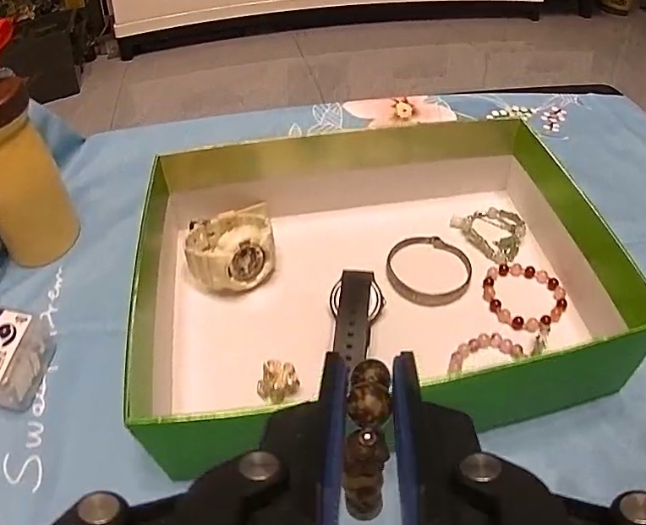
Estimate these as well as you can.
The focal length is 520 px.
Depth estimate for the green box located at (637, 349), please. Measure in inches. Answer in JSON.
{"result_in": 9.4}
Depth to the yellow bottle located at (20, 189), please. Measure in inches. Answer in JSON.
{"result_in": 13.2}
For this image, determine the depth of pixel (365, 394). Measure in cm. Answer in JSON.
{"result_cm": 12.5}
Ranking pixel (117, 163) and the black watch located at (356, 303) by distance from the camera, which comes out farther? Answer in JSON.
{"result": "pixel (117, 163)"}
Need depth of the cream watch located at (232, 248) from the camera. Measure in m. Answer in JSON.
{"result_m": 0.324}
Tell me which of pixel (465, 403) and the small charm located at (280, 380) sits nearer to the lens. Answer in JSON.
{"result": "pixel (465, 403)"}
